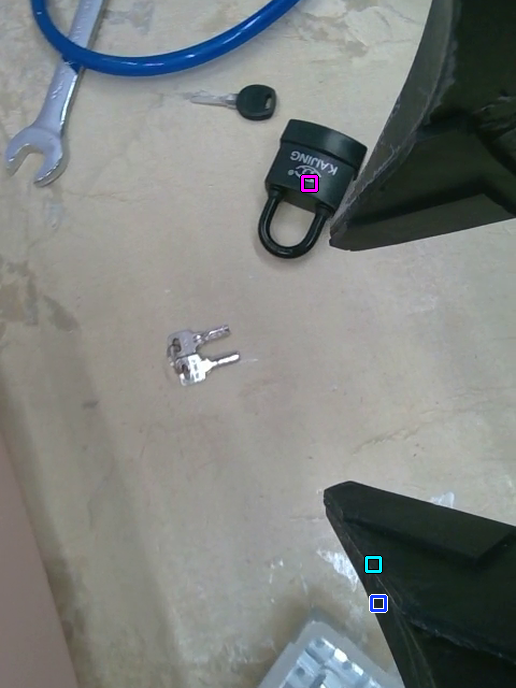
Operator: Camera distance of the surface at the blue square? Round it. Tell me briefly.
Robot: Close to 10 cm.
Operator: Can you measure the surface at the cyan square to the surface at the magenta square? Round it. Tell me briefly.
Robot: About 25 cm apart.
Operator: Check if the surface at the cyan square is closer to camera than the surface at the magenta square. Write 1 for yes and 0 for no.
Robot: 1
